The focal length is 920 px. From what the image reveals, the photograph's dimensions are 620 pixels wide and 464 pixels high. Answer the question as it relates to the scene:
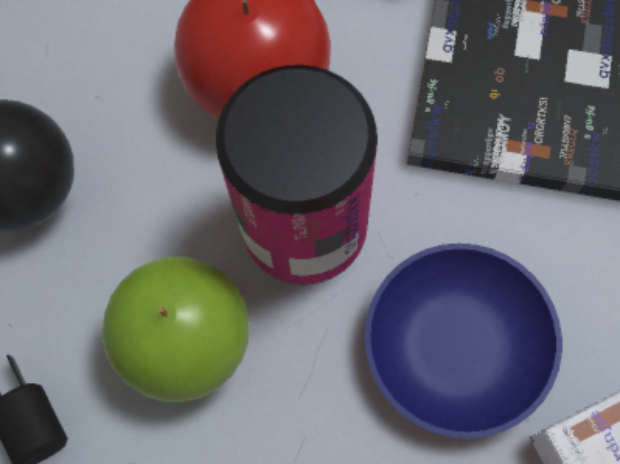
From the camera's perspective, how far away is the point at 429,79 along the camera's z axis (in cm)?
49.5

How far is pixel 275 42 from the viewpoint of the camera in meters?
0.441

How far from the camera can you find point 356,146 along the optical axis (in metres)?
0.368

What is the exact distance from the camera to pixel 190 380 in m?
0.414

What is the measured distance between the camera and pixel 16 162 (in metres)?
0.435

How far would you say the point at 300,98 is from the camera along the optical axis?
37.5 centimetres

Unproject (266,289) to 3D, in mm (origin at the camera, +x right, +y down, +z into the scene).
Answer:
(-22, 30, 477)

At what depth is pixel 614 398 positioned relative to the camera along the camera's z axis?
42.3cm

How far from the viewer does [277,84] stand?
37.8cm

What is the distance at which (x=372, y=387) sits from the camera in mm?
461
